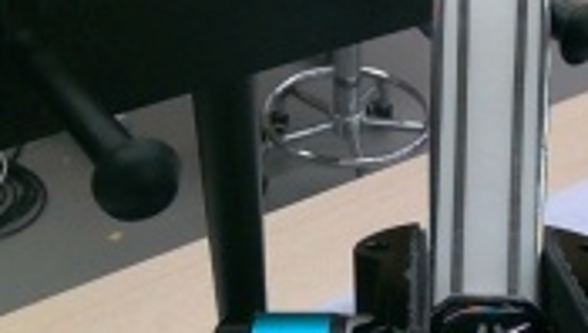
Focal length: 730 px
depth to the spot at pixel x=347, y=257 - 36.3 cm
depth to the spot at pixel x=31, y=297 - 130.9 cm
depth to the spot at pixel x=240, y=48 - 12.1 cm
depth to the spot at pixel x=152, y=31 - 11.4 cm
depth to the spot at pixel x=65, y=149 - 164.0 cm
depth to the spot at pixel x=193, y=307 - 33.6 cm
